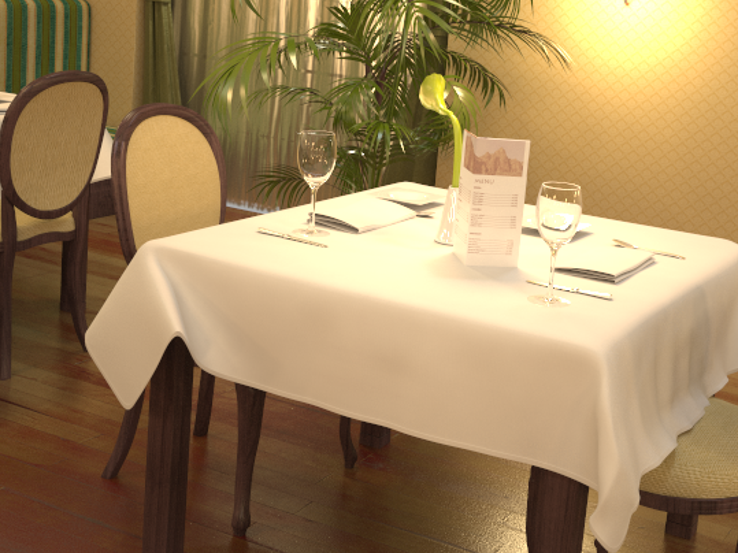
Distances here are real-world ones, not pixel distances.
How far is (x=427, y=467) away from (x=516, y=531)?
0.42 m

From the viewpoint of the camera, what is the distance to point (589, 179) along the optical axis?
5.35m

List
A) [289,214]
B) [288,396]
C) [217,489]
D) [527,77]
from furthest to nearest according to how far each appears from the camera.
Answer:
[527,77]
[217,489]
[289,214]
[288,396]

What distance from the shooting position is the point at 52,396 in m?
3.76

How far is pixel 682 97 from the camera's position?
5060 millimetres

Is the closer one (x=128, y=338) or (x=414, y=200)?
(x=128, y=338)

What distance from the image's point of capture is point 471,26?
16.7 ft

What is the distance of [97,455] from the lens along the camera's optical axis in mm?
3371

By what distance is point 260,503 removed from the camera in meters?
3.15

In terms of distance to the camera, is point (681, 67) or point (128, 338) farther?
point (681, 67)

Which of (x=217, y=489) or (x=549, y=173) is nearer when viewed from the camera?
(x=217, y=489)

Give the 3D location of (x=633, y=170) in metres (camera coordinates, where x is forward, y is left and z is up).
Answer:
(5.24, -1.16, 0.46)

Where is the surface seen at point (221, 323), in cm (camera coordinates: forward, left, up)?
(249, 30, -9)

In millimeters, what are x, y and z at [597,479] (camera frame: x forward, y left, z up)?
(2049, -385, -341)

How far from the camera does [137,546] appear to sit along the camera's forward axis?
114 inches

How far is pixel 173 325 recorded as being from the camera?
7.84 feet

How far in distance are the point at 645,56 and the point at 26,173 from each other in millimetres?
2671

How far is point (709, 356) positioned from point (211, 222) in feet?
4.58

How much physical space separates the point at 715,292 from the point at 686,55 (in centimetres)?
260

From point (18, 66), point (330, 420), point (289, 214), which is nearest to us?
point (289, 214)

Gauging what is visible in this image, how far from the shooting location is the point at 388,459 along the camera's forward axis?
11.4 feet

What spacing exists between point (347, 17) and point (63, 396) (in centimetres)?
196

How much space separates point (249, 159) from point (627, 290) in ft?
14.0
